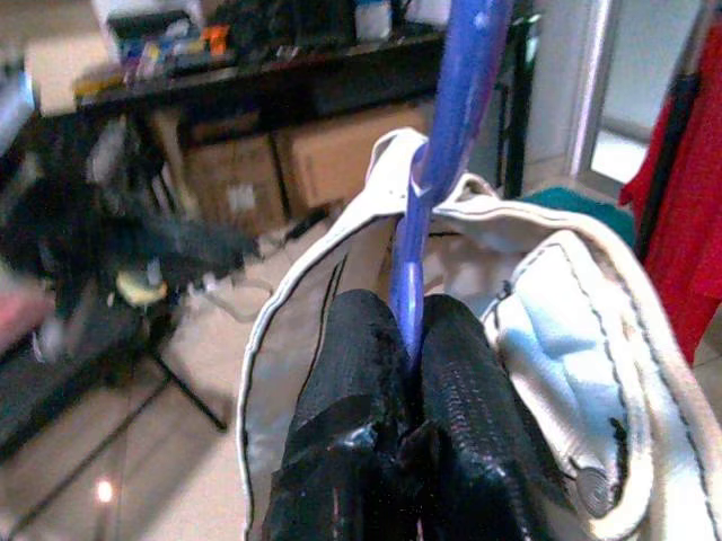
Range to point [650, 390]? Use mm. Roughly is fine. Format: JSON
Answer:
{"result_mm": 74}
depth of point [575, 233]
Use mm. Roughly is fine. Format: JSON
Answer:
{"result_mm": 90}
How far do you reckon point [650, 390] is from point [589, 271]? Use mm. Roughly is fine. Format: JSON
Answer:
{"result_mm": 22}
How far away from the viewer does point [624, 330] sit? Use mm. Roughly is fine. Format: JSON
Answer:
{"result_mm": 78}
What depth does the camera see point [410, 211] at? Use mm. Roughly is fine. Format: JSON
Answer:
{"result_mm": 79}
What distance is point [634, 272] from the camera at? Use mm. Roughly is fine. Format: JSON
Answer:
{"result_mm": 81}
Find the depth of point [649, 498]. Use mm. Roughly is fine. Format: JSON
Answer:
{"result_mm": 71}
